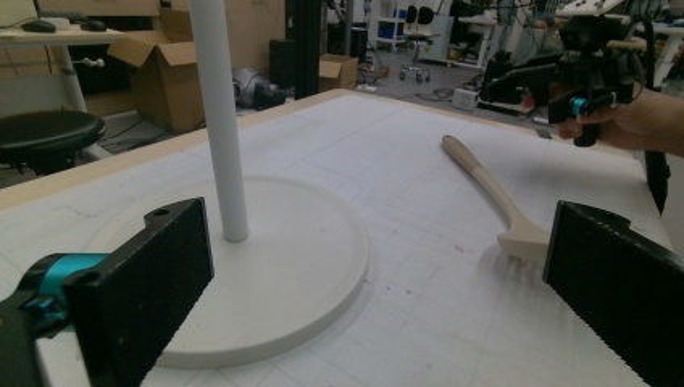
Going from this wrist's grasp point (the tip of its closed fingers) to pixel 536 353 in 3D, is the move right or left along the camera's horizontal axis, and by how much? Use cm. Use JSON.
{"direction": "right", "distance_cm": 10.9}

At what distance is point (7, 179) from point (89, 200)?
63.79 inches

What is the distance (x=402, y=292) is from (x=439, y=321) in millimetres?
32

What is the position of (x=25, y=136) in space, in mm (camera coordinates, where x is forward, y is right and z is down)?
(929, -848, -153)

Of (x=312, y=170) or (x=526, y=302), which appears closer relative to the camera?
(x=526, y=302)

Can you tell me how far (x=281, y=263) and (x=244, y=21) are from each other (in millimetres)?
3027

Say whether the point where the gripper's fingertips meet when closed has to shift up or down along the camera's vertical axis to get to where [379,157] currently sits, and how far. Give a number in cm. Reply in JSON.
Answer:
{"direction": "up", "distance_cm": 5.5}

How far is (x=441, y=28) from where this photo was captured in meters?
3.993

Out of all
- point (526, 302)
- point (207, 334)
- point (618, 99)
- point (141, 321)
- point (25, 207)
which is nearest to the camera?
point (141, 321)

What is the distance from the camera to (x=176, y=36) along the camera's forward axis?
233.8 centimetres

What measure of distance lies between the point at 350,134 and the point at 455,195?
19.9 centimetres

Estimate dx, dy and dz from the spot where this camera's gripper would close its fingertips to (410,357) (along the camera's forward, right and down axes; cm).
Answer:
(9.1, 3.0, 8.9)

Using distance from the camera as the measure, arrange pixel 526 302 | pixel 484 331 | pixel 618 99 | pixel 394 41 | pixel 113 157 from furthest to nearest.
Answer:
pixel 394 41 > pixel 113 157 > pixel 618 99 > pixel 526 302 > pixel 484 331

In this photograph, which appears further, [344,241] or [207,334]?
[344,241]

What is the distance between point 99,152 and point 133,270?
198.7 centimetres

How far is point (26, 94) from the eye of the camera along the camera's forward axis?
1483mm

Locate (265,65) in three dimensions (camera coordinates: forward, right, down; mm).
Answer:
(3137, -690, -1152)

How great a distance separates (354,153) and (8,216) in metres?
0.348

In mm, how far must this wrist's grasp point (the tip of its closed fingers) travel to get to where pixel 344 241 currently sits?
169

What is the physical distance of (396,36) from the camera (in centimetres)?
401.9

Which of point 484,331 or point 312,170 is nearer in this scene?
point 484,331

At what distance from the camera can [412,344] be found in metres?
0.212

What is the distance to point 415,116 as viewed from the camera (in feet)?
2.051

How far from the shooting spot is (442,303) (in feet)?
0.794

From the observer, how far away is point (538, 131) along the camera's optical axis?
60.3 centimetres

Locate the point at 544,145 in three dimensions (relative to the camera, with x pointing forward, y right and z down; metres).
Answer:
(0.543, 0.315, -0.074)

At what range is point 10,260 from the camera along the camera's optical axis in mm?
250
